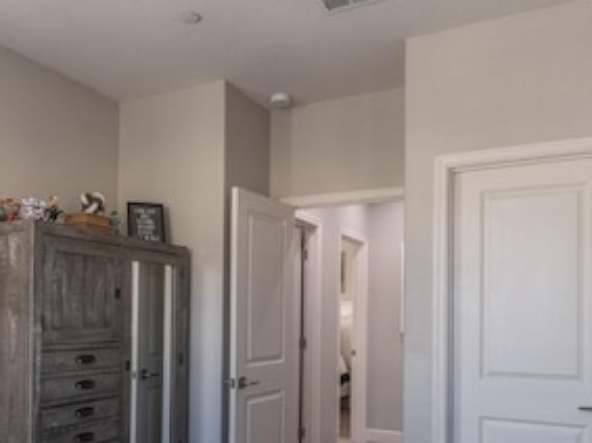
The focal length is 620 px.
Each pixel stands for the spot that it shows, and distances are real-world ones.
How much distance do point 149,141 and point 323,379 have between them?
2.62m

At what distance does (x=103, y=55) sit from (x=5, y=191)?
92cm

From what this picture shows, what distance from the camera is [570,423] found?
2.93m

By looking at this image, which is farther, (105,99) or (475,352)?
(105,99)

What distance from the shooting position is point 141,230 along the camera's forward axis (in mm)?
3670

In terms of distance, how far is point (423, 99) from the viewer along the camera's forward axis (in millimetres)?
3358

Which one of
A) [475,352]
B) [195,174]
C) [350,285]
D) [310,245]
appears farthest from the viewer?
[350,285]

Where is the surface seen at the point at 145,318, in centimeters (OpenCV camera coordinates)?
(-85, 54, 331)

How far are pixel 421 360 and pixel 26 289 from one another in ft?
6.34

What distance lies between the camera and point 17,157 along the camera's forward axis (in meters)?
3.21

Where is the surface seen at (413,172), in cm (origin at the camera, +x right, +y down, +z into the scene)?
(56, -23, 334)

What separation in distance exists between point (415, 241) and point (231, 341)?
1184 millimetres

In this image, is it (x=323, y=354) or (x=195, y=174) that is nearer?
(x=195, y=174)

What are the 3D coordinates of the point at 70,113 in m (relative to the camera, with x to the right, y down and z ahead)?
(-1.37, -0.65, 3.65)

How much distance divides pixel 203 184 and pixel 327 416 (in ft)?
8.88

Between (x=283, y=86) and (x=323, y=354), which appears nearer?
(x=283, y=86)

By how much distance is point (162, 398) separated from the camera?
132 inches

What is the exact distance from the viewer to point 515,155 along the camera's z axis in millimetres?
3158

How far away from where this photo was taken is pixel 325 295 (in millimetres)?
5637

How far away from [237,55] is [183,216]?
3.26 feet

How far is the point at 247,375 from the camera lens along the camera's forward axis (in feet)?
12.0

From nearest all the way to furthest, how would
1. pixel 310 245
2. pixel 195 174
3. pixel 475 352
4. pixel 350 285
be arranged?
pixel 475 352 → pixel 195 174 → pixel 310 245 → pixel 350 285

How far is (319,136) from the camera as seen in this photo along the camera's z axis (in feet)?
14.1
